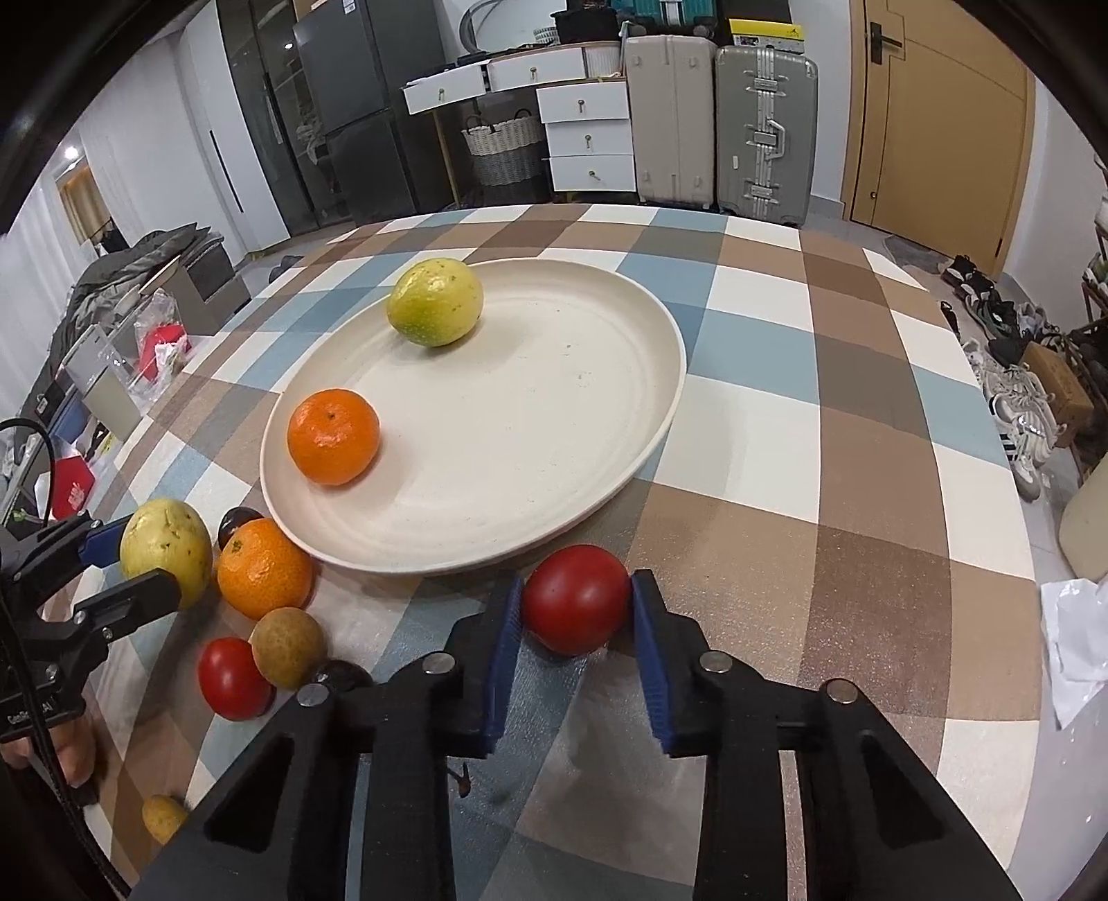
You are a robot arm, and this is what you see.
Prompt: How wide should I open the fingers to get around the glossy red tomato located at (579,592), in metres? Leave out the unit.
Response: 0.031

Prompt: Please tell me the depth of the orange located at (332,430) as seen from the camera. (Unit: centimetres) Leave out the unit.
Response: 14.9

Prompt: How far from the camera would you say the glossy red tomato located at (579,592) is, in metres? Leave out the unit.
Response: 0.108

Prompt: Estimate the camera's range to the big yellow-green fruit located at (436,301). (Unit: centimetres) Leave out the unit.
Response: 18.7

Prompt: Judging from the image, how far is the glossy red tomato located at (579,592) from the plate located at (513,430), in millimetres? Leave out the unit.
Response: 90

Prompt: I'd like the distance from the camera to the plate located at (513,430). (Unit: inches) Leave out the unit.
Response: 7.0

